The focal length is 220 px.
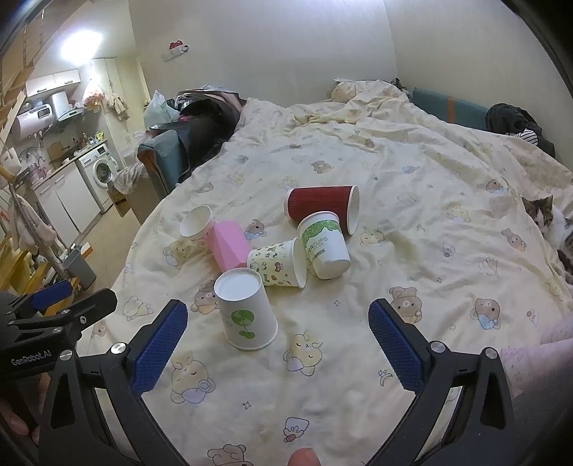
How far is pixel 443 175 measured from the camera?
0.449m

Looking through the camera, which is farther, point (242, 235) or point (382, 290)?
point (242, 235)

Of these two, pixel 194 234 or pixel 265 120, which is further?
pixel 265 120

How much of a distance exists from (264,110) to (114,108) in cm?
255.4

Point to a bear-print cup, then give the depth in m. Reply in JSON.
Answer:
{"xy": [278, 264], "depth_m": 0.282}

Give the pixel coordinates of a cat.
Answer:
(544, 219)

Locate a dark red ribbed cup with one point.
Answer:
(321, 208)

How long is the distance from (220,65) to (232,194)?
4.740 feet

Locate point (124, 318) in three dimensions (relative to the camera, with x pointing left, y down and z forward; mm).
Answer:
(244, 127, 272)

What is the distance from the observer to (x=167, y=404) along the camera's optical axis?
17.4cm

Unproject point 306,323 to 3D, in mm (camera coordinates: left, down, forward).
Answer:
(-36, 107, 261)

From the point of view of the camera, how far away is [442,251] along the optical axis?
291 mm

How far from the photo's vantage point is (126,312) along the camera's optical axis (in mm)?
281

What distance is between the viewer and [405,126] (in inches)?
27.50

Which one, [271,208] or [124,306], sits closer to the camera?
[124,306]

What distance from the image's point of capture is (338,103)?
3.718 feet

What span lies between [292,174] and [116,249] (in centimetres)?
159.9

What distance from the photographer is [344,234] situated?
381mm

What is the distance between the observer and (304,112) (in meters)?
1.171

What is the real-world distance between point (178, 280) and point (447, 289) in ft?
1.434
